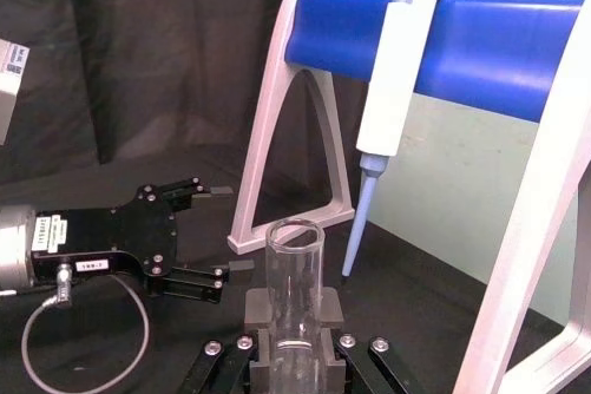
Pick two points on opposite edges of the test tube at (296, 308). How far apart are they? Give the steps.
Physical size ≈ 1.5 cm
Endpoints: (272, 308), (320, 308)
Size in the image = 320 - 272 = 48 px
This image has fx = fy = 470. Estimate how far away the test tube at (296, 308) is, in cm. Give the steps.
Depth = focal length * physical size / size in the image = 470 * 1.5 / 48 = 14.7 cm
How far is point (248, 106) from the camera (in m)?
0.860
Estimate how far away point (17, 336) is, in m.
0.394
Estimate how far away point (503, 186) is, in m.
0.731
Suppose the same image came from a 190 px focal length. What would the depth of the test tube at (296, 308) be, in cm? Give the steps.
Depth = focal length * physical size / size in the image = 190 * 1.5 / 48 = 5.9 cm
